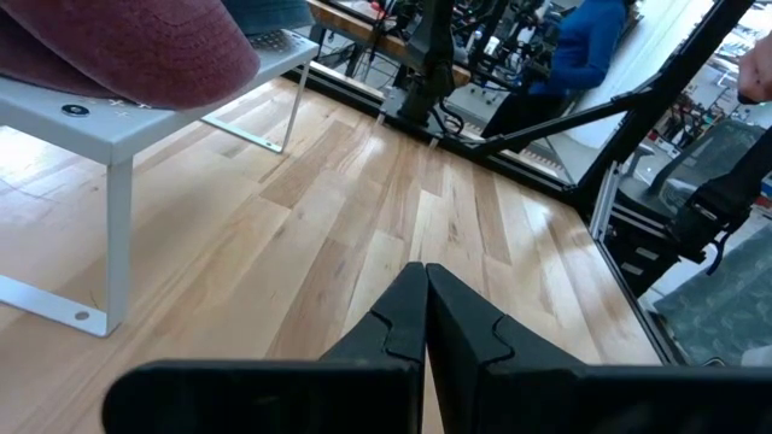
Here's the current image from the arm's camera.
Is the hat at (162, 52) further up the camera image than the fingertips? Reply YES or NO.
YES.

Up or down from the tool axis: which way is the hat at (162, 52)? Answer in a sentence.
To aim directly at the hat at (162, 52), the end effector must shift, in its own frame, up.

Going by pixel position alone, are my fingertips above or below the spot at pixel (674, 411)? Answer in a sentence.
The fingertips appear above the spot at pixel (674, 411) in the image.

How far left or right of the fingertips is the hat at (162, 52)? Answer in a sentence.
The side offset from the fingertips to the hat at (162, 52) works out to 11.9 centimeters to the left.

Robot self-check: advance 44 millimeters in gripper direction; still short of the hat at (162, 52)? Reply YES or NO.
YES

